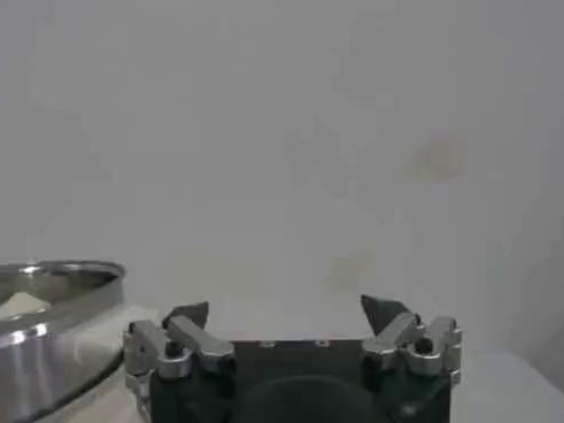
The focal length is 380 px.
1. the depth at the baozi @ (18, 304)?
39.6 centimetres
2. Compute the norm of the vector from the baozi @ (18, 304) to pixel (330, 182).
46.3 centimetres
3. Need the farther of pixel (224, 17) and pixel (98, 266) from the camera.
pixel (224, 17)
